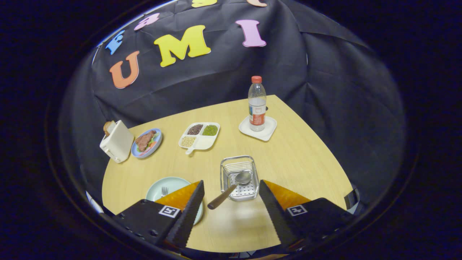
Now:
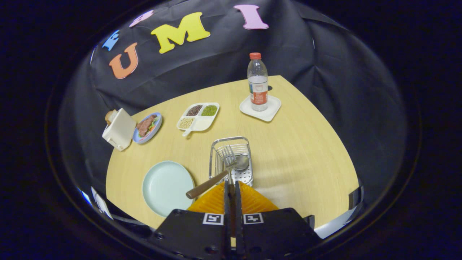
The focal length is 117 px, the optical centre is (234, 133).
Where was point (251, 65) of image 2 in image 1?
[252, 88]
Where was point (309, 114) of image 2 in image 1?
[303, 132]
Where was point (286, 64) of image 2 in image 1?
[280, 82]
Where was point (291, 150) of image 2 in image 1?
[288, 166]
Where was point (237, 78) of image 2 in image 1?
[235, 99]
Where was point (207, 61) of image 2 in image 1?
[206, 79]
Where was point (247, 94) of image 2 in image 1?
[246, 115]
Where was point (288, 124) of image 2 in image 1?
[284, 142]
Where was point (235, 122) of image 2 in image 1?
[235, 141]
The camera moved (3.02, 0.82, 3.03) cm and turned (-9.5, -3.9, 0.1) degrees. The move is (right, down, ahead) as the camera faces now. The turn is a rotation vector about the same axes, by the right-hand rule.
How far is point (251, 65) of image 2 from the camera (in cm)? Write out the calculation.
Same point in image 1: (252, 88)
Lens distortion: too large to triangulate
Depth by eye ≈ 27.6 cm
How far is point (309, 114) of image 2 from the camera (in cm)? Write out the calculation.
Same point in image 1: (303, 132)
Lens distortion: too large to triangulate
Depth by eye ≈ 34.3 cm
